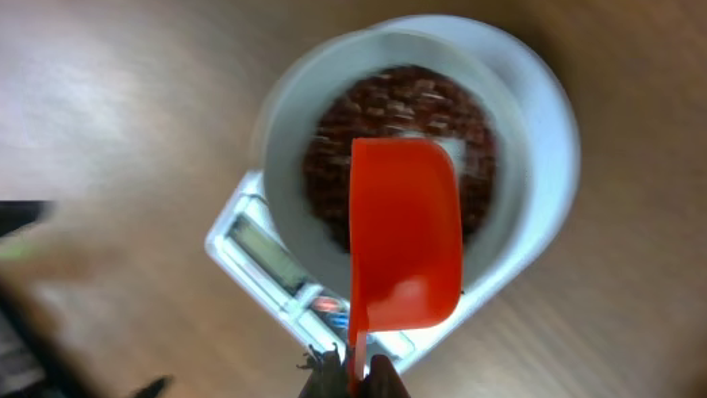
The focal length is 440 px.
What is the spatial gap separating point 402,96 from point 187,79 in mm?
172

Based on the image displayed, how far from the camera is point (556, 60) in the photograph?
0.234 meters

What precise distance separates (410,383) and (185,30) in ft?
0.934

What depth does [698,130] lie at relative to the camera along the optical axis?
0.218 m

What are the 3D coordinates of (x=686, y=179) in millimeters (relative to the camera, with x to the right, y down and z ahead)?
(173, -10, 224)

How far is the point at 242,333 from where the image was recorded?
0.333 meters

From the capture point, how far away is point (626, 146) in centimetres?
23.0

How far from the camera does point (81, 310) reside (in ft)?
1.262

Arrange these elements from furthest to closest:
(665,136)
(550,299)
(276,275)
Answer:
(276,275) > (550,299) > (665,136)

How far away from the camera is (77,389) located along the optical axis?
1.309ft

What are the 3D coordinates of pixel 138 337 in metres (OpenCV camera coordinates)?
(-0.182, 0.117, 0.369)

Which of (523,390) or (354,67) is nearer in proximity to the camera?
(354,67)

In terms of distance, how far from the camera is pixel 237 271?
305 mm

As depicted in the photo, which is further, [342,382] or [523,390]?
[523,390]

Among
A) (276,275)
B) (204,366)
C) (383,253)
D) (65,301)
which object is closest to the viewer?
(383,253)

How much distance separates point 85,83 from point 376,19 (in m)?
0.230

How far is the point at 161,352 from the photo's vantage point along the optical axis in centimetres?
36.3

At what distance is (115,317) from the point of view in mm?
373

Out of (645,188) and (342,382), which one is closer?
(342,382)

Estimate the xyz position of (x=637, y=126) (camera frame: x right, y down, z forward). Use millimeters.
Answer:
(149, -38, 227)

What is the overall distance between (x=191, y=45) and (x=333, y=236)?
17.3cm

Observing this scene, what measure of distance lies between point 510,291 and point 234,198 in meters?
0.195

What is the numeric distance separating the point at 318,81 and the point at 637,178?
17.5 centimetres
